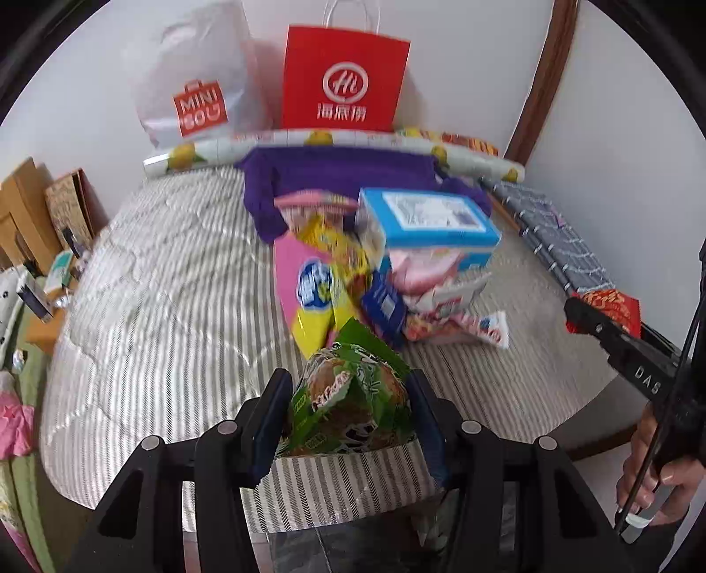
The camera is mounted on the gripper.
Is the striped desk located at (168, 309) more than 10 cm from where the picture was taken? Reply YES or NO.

YES.

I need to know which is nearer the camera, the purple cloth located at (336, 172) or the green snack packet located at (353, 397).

The green snack packet.

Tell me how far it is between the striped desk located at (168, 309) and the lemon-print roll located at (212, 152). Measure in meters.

0.311 m.

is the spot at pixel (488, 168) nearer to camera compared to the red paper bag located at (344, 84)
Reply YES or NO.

NO.

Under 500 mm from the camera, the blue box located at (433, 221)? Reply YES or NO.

YES.

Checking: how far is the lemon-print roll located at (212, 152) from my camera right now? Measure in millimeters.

369 mm.

